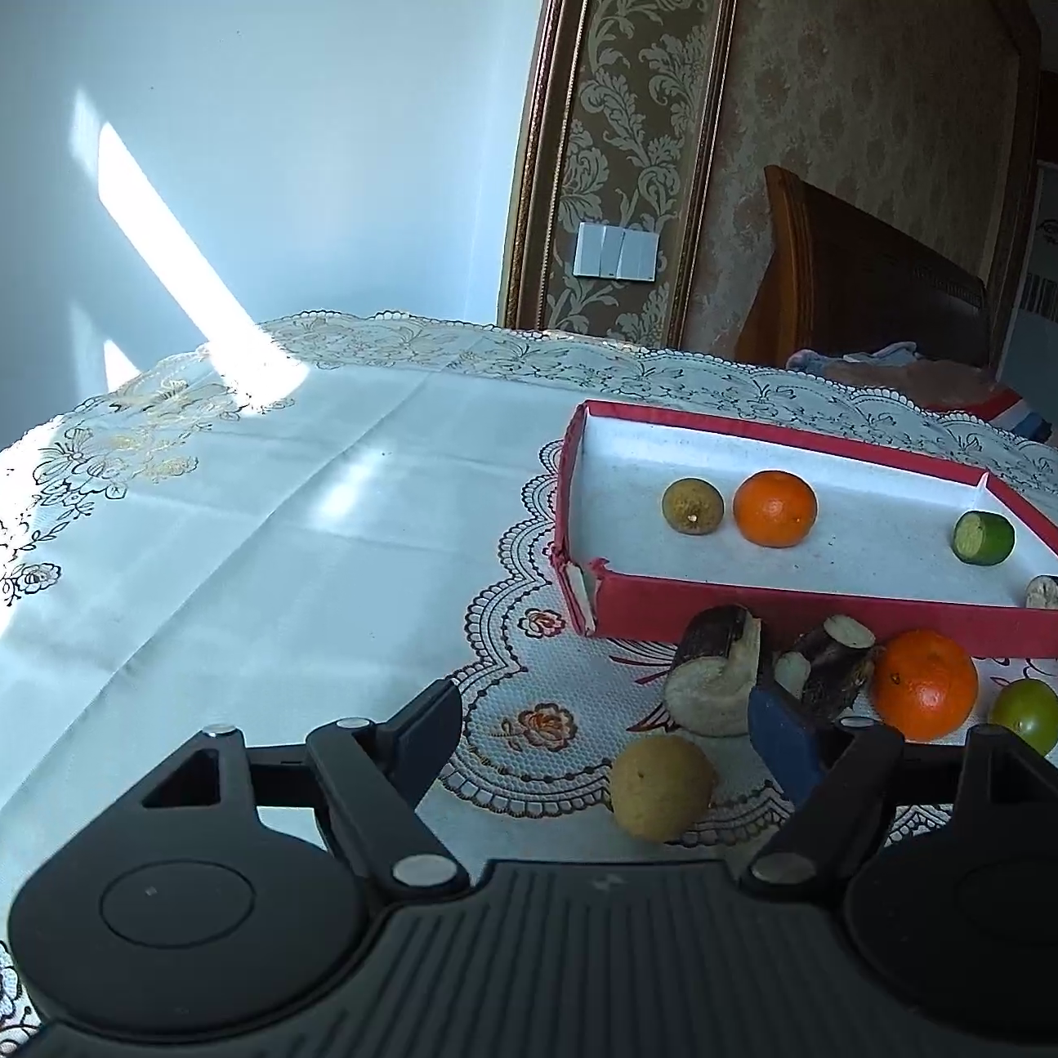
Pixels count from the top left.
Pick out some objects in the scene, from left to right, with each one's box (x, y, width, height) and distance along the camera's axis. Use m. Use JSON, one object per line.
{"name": "white light switch", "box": [573, 221, 85, 60], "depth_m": 0.924}
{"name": "brown potato", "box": [609, 735, 108, 108], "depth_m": 0.149}
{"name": "dark eggplant piece", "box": [663, 605, 102, 132], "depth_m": 0.184}
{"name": "orange fruit", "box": [732, 470, 86, 77], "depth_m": 0.295}
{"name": "wooden bed headboard", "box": [735, 166, 255, 201], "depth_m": 1.294}
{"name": "dark eggplant piece", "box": [775, 615, 103, 106], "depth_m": 0.184}
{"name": "orange fruit", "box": [871, 630, 107, 112], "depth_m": 0.193}
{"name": "green cucumber piece", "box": [952, 511, 63, 55], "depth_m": 0.316}

